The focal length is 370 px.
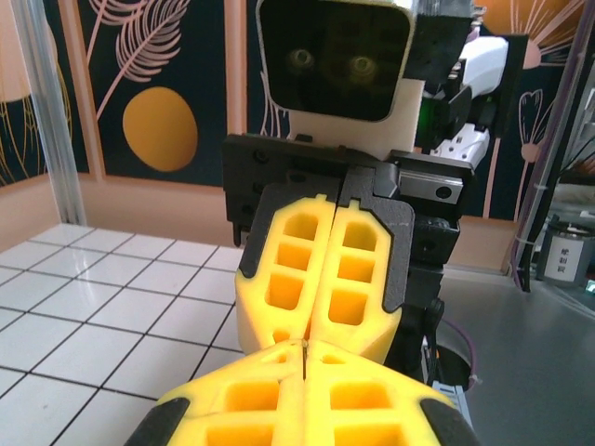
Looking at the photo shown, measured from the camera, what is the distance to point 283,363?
0.078 m

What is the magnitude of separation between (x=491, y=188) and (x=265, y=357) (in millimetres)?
732

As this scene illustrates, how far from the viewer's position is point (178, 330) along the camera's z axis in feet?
1.789

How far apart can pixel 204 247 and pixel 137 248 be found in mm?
138

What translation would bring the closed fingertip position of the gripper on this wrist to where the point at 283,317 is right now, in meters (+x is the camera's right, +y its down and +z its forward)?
(-0.005, -0.008, 0.011)

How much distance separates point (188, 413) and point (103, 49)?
88.4 cm

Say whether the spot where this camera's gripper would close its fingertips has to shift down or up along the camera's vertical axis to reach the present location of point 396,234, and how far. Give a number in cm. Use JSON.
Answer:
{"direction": "up", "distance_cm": 3.1}

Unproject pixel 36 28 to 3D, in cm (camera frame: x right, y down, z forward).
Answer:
(-52.8, -40.1, 74.2)

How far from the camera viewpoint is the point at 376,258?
11.5cm

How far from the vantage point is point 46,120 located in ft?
2.652

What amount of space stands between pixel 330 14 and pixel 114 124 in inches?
33.10

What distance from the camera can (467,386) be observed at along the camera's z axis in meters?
0.474

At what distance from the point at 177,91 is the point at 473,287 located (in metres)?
0.705

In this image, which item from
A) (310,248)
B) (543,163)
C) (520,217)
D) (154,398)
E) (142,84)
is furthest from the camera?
(142,84)

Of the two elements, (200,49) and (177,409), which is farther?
(200,49)

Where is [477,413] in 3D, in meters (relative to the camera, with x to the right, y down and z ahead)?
(0.217, 0.226, 0.435)

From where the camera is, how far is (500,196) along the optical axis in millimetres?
700

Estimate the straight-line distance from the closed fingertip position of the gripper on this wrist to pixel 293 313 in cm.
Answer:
1.5

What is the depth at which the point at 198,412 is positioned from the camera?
6.1 centimetres

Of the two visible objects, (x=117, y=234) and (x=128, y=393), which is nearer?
(x=128, y=393)

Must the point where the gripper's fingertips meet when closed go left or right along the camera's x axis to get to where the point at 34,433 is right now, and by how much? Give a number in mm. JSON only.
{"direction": "left", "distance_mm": 277}

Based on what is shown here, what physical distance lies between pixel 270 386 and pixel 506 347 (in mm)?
588

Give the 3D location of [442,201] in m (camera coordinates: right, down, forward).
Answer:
(0.060, -0.010, 0.150)

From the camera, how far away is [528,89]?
2.046ft

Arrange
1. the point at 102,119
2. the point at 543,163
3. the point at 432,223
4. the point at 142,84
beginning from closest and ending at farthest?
the point at 432,223 < the point at 543,163 < the point at 142,84 < the point at 102,119

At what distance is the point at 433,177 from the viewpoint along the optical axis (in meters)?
0.147
